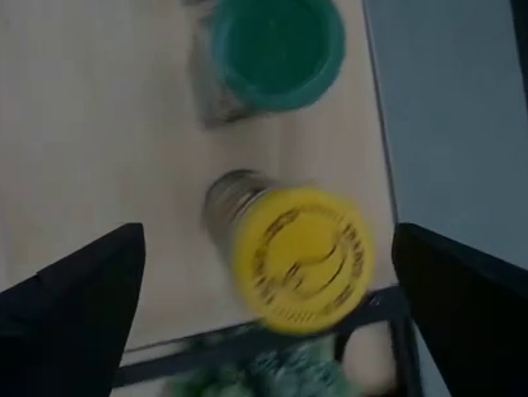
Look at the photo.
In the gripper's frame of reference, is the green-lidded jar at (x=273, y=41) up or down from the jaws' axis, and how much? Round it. Up 5 cm.
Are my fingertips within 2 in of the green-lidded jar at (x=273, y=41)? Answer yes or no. No.
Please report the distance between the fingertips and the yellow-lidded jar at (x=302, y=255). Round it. 3 cm.
